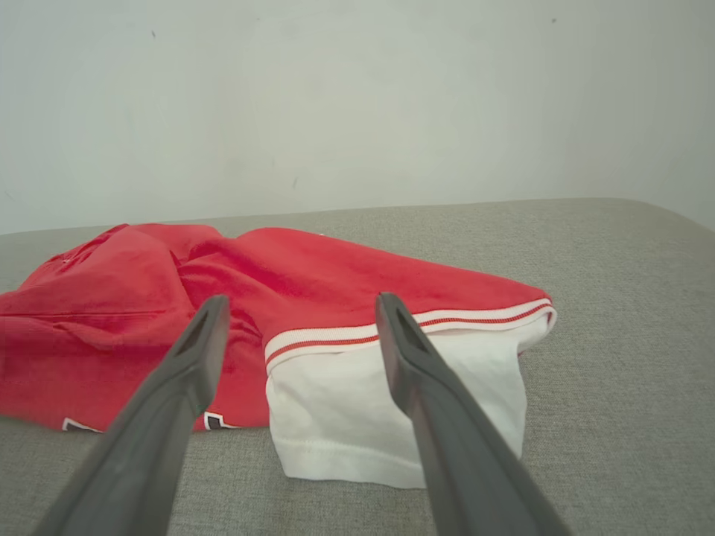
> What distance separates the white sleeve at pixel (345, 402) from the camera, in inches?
around 6.9 inches
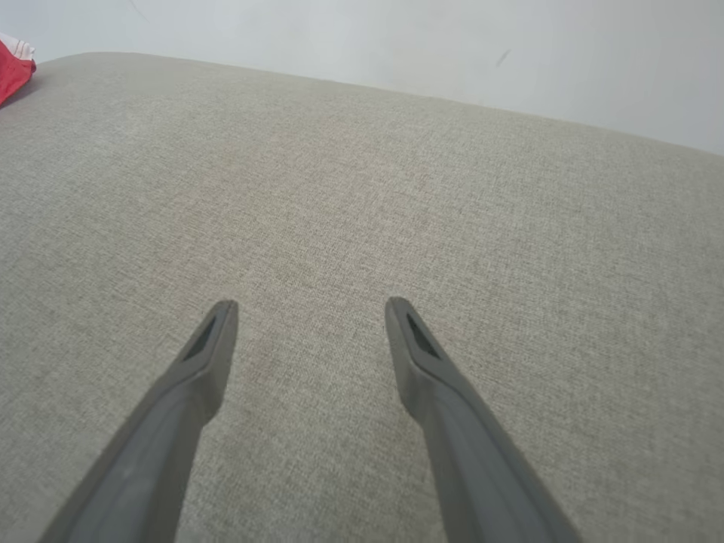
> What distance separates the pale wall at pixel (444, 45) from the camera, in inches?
around 18.3 inches
